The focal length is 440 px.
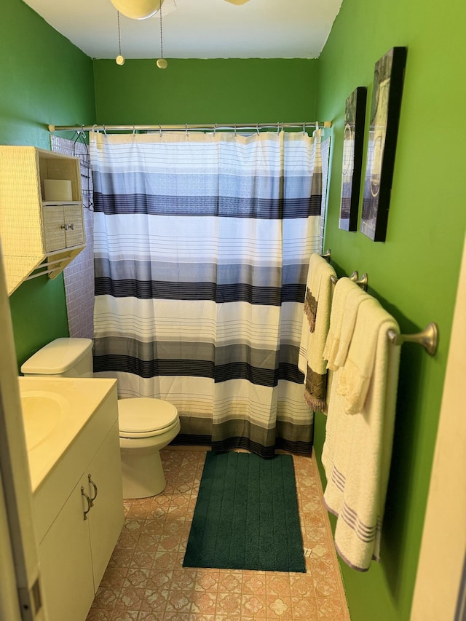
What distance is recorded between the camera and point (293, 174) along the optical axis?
2490mm

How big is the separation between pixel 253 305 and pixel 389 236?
141 cm

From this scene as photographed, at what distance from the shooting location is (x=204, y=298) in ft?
8.91

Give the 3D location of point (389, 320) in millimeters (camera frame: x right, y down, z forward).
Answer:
(368, 24, 1033)

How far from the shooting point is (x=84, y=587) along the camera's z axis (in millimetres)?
1571

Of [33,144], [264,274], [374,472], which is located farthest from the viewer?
[264,274]

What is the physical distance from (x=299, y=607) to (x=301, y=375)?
126cm

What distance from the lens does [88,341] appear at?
2432 millimetres

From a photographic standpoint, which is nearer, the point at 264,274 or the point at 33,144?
the point at 33,144

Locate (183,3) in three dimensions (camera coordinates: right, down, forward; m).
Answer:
(-0.24, -1.45, 2.08)

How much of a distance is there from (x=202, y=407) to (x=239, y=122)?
6.21ft

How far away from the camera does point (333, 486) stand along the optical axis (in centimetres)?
134

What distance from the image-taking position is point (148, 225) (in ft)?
8.59

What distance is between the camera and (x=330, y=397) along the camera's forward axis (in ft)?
5.35

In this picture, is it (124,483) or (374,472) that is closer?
(374,472)

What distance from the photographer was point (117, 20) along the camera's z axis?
226 cm

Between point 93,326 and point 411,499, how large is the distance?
2.27 meters

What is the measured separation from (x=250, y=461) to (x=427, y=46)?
242 cm

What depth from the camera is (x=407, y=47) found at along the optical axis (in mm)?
1152

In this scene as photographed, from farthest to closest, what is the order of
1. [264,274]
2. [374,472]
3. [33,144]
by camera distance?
[264,274] > [33,144] > [374,472]

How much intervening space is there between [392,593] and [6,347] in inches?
50.3

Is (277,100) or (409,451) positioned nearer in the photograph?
(409,451)

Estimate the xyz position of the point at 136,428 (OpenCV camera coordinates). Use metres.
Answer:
(-0.50, 0.62, 2.30)
